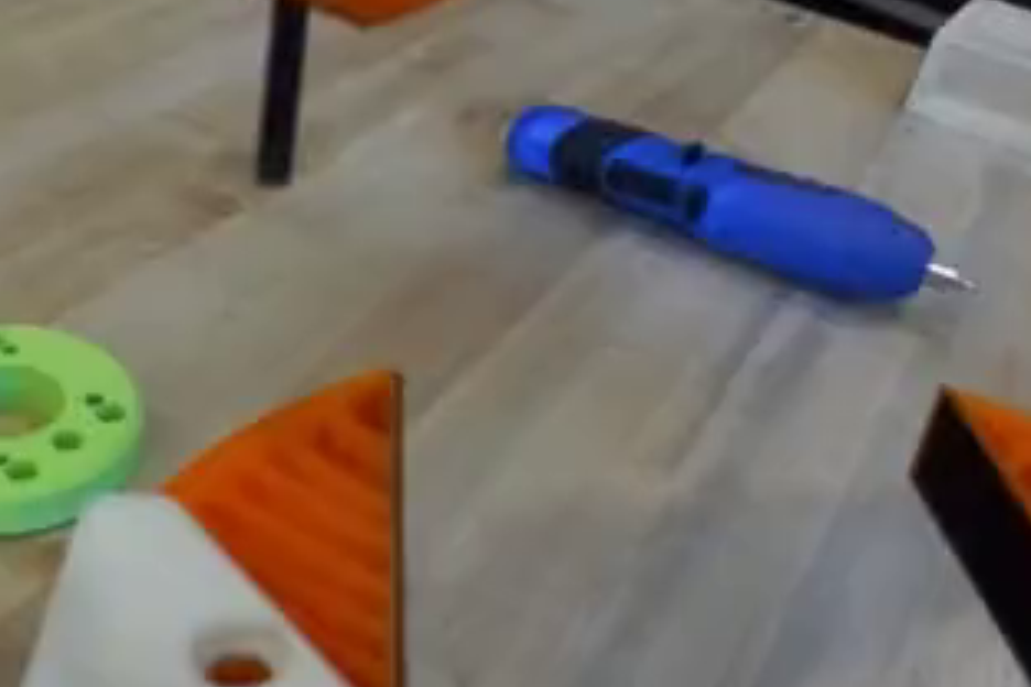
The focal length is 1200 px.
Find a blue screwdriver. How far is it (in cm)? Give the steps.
Location: (722, 199)
Opposite edges: (507, 133), (949, 281)
Size in pixels = sqrt((949 - 507)^2 + (281 - 133)^2) = 466 px
True size ≈ 22.1 cm
Depth = focal length * true size / size in pixels = 1200 * 22.1 / 466 = 56.9 cm
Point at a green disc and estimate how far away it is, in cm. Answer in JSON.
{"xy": [4, 424], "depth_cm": 40.1}
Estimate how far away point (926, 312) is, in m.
0.559
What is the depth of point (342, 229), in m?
0.542
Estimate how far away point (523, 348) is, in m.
0.489
